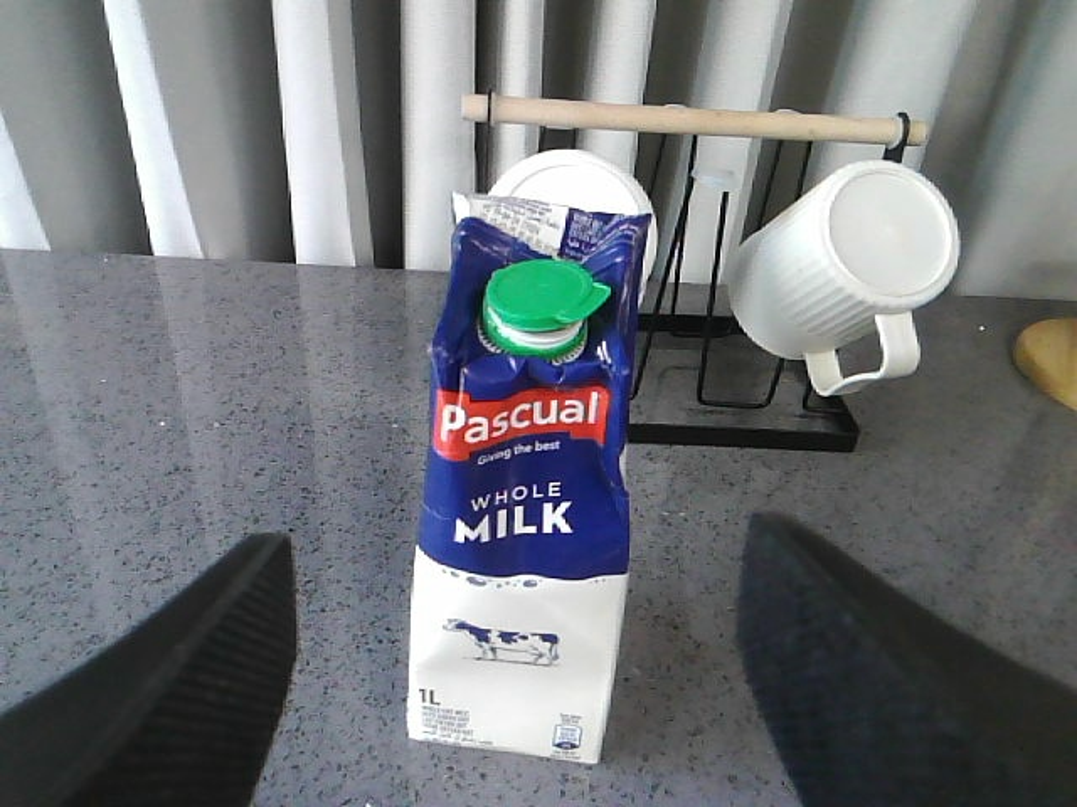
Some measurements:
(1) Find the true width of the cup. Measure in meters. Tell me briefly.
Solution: Measured across, the cup comes to 0.113 m.
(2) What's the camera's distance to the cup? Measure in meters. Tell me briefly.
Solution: The camera is separated from the cup by 0.385 m.
